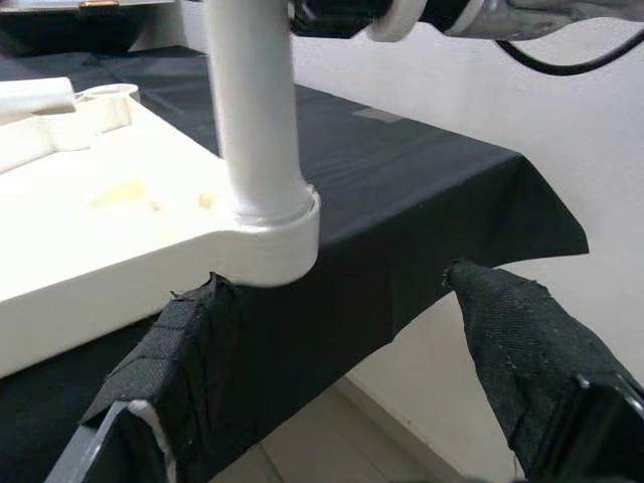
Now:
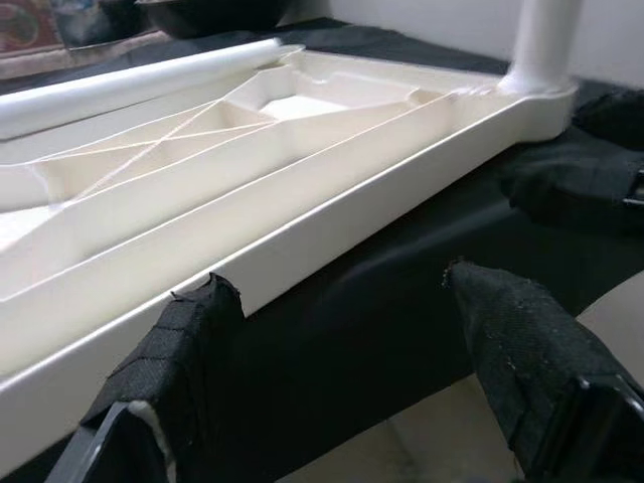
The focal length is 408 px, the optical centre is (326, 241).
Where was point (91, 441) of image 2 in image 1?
on the gripper
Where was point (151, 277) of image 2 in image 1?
out of view
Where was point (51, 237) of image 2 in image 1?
out of view
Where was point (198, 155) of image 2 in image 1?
out of view
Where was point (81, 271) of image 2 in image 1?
out of view
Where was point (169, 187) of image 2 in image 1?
out of view
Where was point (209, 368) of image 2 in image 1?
on the gripper
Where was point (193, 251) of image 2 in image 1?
out of view
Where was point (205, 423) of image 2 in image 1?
on the gripper
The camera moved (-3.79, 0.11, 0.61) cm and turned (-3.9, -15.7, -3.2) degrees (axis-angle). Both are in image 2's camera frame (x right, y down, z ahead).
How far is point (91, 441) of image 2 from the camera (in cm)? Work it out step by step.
In image 1: it moves with the camera, so can't triangulate
Estimated depth ≈ 5.7 cm
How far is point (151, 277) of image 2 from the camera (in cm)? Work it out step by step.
In image 1: out of view, so can't triangulate
Estimated depth ≈ 14.2 cm
